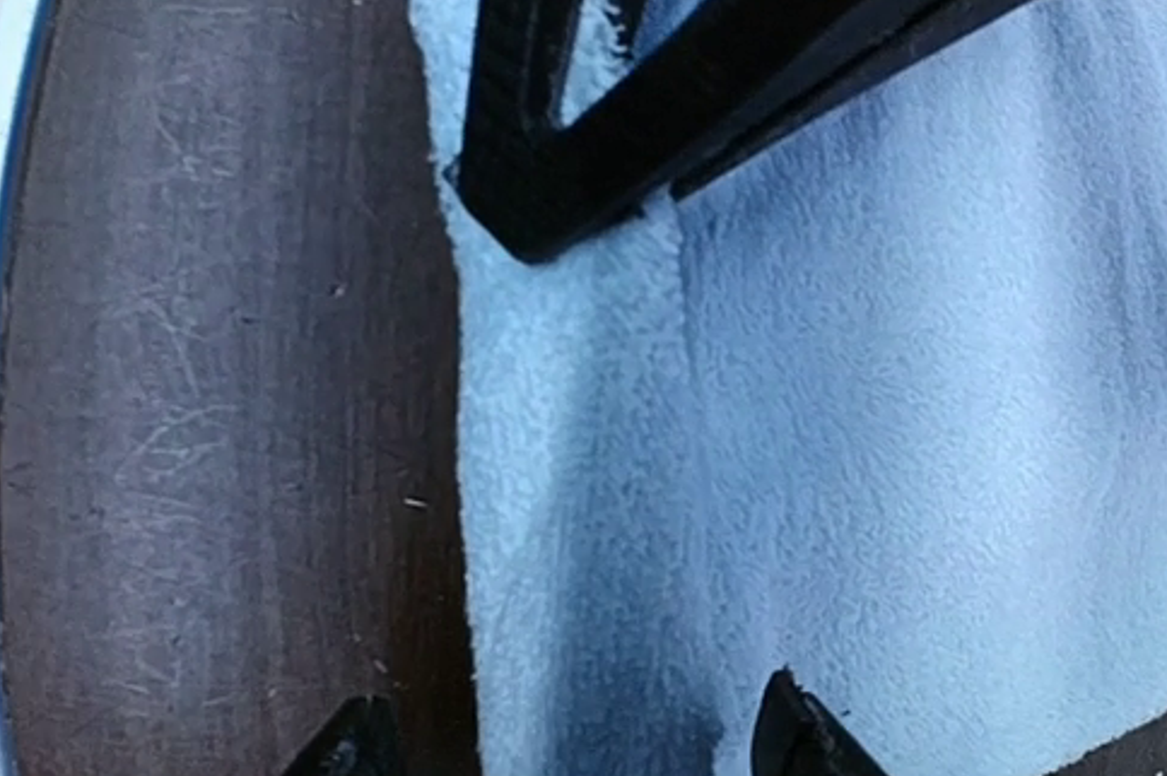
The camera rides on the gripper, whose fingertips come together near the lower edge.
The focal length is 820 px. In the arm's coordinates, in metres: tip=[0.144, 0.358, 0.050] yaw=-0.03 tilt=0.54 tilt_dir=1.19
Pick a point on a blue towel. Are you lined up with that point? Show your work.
Blue towel: pixel (934, 415)
Going straight down, the gripper lands at: (571, 718)
Error right in the image: about 0.069 m
Error up in the image: about 0.037 m
Image right, in the arm's axes = (cos(yaw), sin(yaw)) = (cos(-0.03), sin(-0.03)) = (1.000, -0.030)
Image up, in the arm's axes = (-sin(yaw), cos(yaw)) = (0.030, 1.000)
Move = error right * image right + error up * image up = 0.069 * (1.000, -0.030) + 0.037 * (0.030, 1.000) = (0.070, 0.035) m
Target = tip + move = (0.144, 0.358) + (0.070, 0.035) = (0.214, 0.393) m
Distance to move = sqrt(0.070^2 + 0.035^2) = 0.078 m
Lined up (within 0.02 m)? 0.078 >= 0.02, so no
